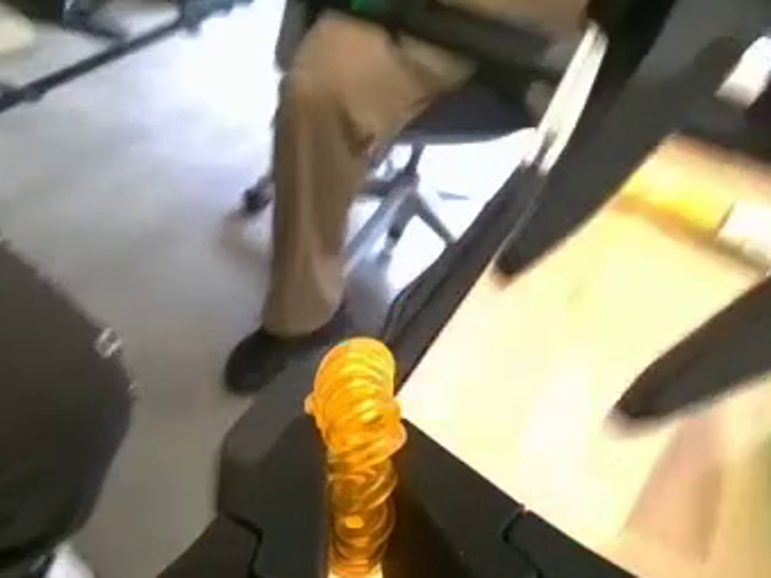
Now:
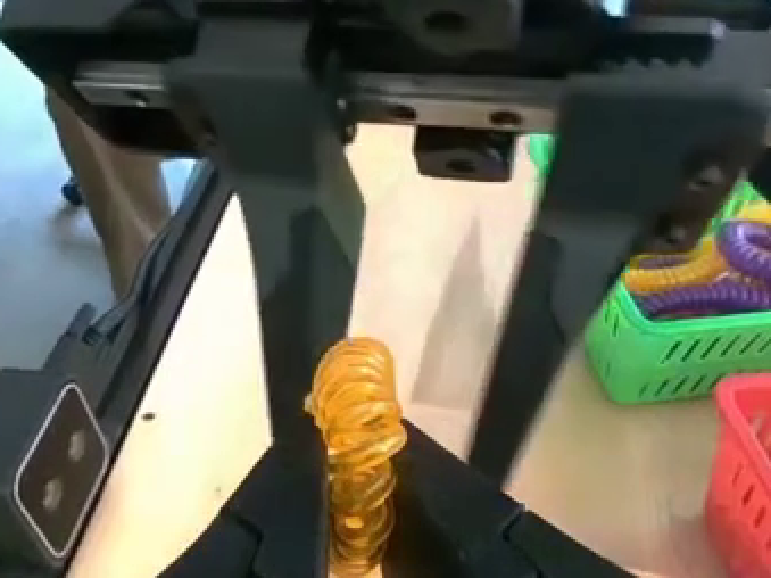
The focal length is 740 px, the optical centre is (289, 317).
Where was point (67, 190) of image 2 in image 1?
[248, 194]
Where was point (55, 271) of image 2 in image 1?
[214, 266]
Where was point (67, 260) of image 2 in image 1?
[227, 260]
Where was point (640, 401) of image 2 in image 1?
out of view
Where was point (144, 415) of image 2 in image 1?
hidden
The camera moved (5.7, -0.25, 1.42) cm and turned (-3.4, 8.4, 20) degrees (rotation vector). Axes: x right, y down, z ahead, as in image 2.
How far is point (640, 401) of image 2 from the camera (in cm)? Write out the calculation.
Same point in image 1: out of view, so can't triangulate
Depth by eye ≈ 27.8 cm
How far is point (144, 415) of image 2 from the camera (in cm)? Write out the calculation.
Same point in image 1: hidden, so can't triangulate
Depth by eye ≈ 28.2 cm
